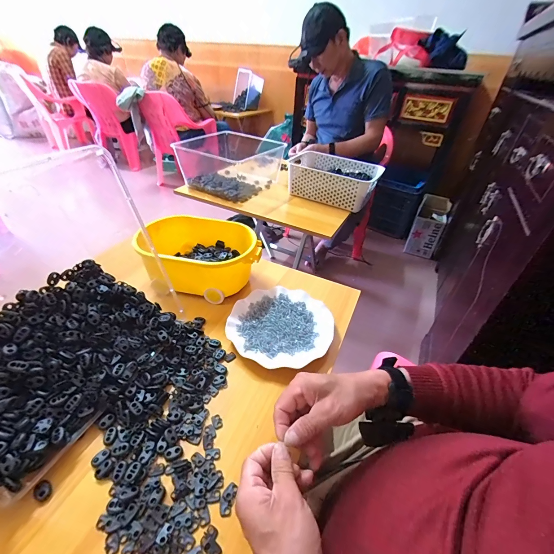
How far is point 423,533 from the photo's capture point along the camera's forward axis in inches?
9.06

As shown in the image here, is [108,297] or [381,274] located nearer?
[108,297]

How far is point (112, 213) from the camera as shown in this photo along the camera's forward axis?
2109 mm

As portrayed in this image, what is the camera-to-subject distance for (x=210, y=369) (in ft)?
1.433

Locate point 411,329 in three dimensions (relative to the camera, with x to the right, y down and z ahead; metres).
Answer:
(0.625, 0.243, 1.308)

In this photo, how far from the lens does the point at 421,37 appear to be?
4.923ft

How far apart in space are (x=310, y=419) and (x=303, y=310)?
24.2 centimetres

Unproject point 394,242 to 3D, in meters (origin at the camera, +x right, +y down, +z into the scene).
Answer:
(0.748, -0.222, 1.793)

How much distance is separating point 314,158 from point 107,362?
3.249 ft

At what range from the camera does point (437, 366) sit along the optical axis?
1.248ft

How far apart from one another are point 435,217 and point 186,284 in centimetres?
163.1

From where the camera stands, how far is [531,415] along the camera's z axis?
1.071ft

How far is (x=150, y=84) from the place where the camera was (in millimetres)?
1950

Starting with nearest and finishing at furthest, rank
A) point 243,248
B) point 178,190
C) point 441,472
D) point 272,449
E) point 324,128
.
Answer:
point 441,472
point 272,449
point 243,248
point 178,190
point 324,128

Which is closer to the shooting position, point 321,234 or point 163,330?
point 163,330

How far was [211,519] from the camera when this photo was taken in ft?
0.999

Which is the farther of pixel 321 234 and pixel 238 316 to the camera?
pixel 321 234

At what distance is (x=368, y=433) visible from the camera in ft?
1.175

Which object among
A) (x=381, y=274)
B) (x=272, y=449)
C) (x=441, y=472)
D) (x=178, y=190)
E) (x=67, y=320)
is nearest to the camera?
(x=441, y=472)

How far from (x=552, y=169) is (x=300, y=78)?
130.9 centimetres

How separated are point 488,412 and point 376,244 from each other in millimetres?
1552

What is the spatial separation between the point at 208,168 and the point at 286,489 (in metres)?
1.581

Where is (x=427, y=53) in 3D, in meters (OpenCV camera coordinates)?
(0.814, -1.214, 1.526)
